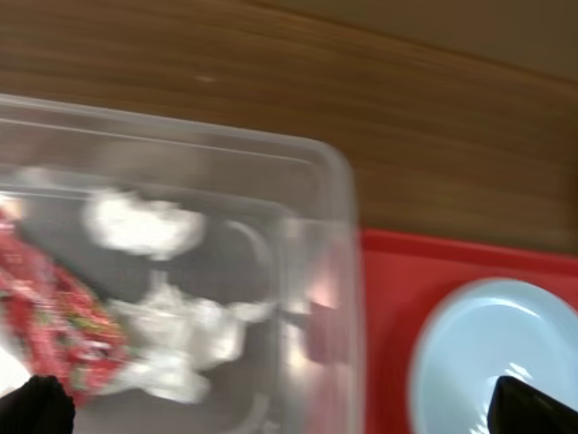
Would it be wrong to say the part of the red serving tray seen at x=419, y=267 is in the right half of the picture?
No
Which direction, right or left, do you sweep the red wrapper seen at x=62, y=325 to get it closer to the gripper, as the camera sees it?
Right
